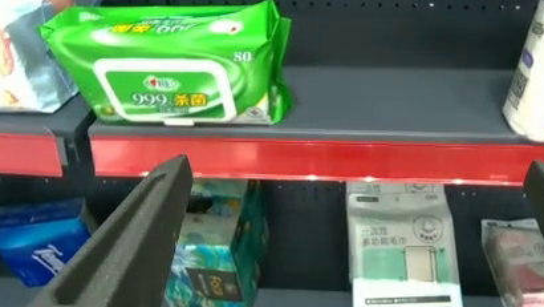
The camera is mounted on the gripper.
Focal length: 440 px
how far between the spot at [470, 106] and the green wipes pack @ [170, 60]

Approximately 295mm

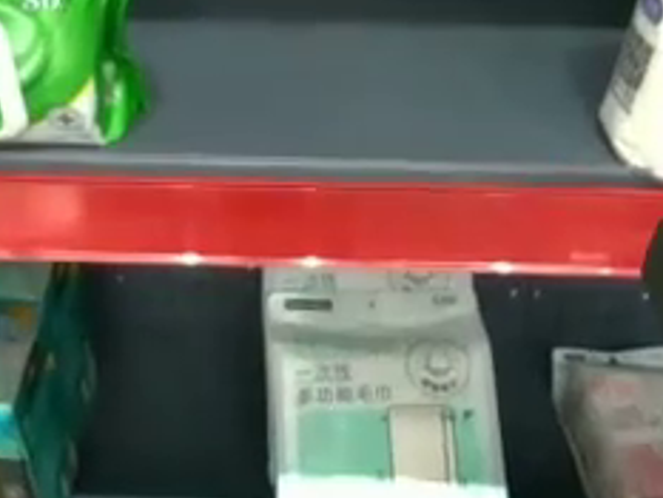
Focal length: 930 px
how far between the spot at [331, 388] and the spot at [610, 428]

Approximately 238mm

